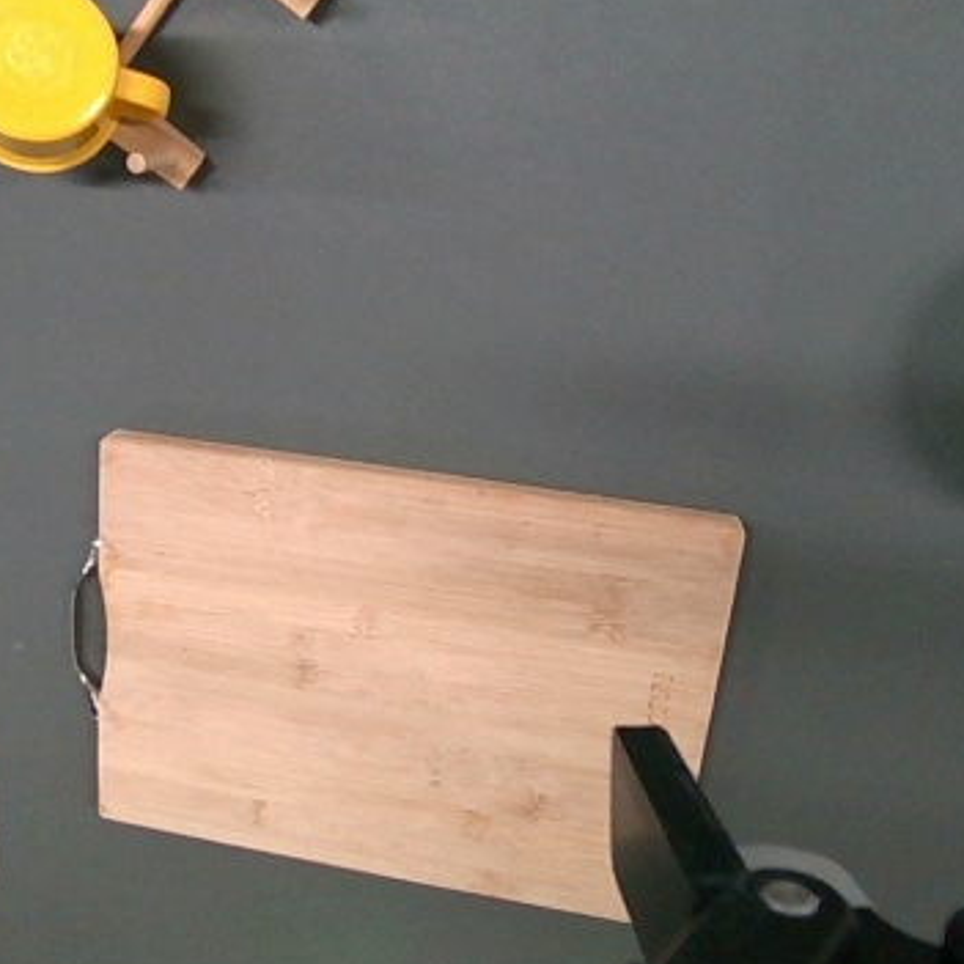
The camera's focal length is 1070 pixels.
Query: Project the fingertip-to-cutting board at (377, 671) vector onto the approach axis: how long is it? (Unit: cm)
Result: 39.3
Query: Looking at the image, is the cutting board situated on the gripper's left or right?
Result: right
